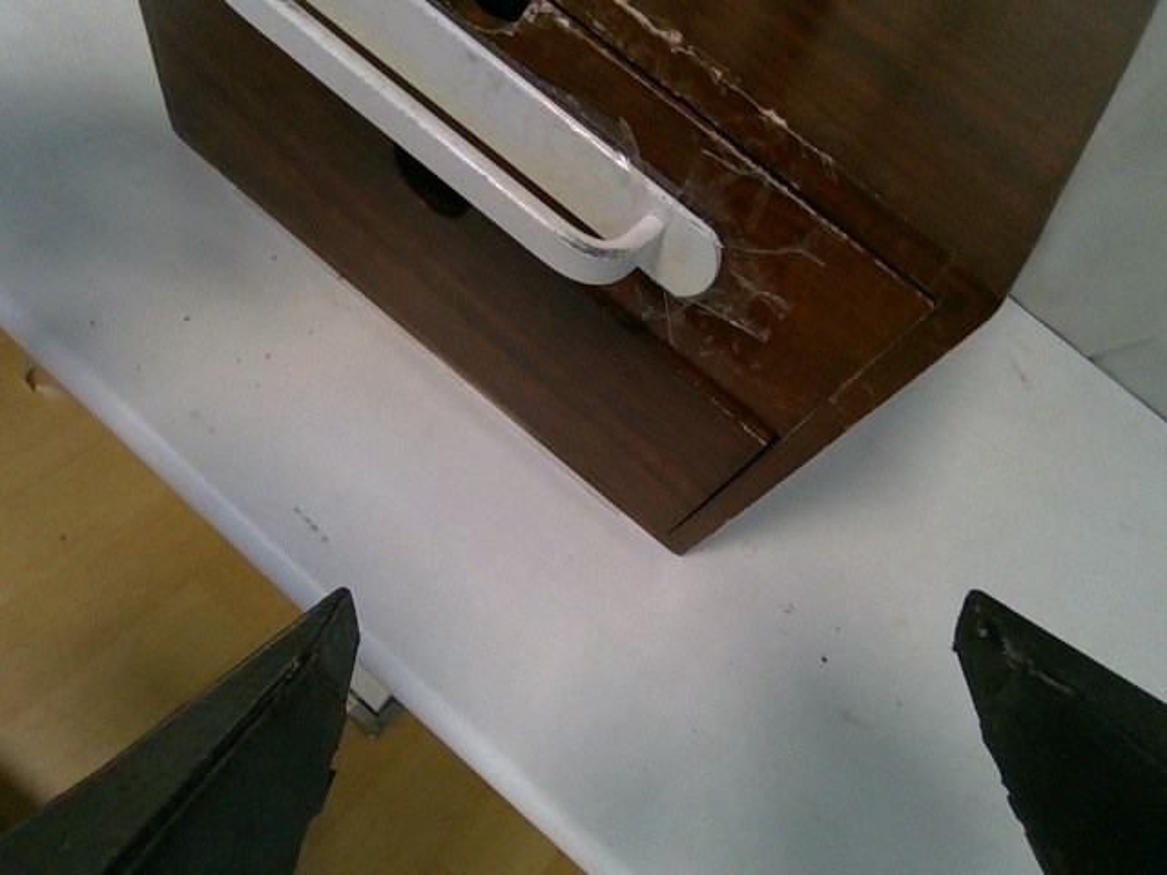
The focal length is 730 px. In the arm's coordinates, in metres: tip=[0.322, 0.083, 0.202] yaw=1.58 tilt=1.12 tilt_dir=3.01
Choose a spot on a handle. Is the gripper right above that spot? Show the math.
Handle: at (662, 241)
Where the gripper would land: (431, 802)
Offset right in the image ~ 0.030 m
Offset up in the image ~ 0.139 m
Image right, in the arm's axes = (cos(yaw), sin(yaw)) = (cos(1.58), sin(1.58)) = (-0.009, 1.000)
Image up, in the arm's axes = (-sin(yaw), cos(yaw)) = (-1.000, -0.009)
Move = offset right * image right + offset up * image up = 0.030 * (-0.009, 1.000) + 0.139 * (-1.000, -0.009) = (-0.139, 0.029) m
Target = tip + move = (0.322, 0.083) + (-0.139, 0.029) = (0.183, 0.112) m
Distance to move = sqrt((-0.139)**2 + 0.029**2) = 0.142 m
Lined up (within 0.02 m)? 0.142 >= 0.02, so no
